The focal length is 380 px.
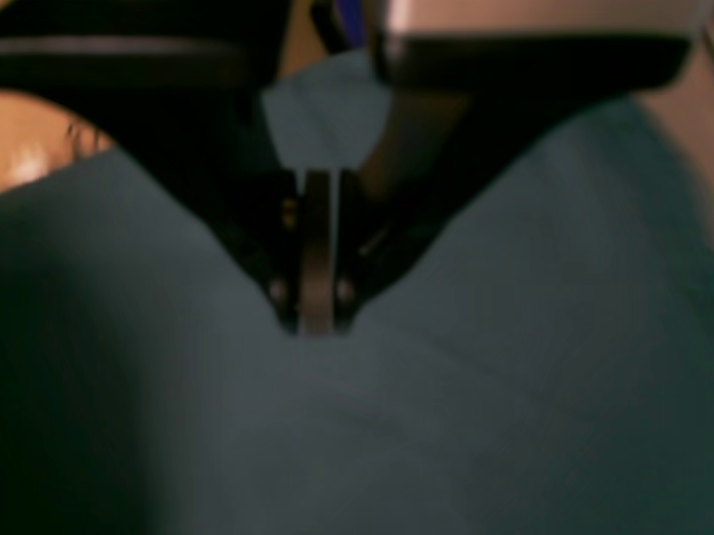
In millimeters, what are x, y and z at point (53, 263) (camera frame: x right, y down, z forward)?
(-112, -1, 139)

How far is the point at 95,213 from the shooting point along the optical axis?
0.474ft

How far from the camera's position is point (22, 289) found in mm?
136

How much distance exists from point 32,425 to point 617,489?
0.757ft

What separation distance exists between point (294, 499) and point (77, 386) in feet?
0.296

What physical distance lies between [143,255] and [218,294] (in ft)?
0.104

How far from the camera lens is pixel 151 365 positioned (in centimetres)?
14.2

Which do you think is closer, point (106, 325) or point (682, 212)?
point (106, 325)

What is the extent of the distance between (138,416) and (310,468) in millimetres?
67

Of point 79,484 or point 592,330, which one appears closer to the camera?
point 79,484

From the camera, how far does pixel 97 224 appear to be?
14.4cm

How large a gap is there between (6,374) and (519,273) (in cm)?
20.5

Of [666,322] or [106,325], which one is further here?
[666,322]

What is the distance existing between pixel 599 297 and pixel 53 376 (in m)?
0.224

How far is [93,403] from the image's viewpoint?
13.6 centimetres

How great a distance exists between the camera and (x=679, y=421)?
7.56 inches

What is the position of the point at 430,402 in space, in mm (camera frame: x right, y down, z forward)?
(30, 57, 167)

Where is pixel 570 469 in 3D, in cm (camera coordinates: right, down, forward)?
(8.7, 8.4, 17.7)

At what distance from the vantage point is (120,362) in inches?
5.51

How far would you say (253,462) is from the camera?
0.148 metres

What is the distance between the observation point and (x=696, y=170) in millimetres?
217
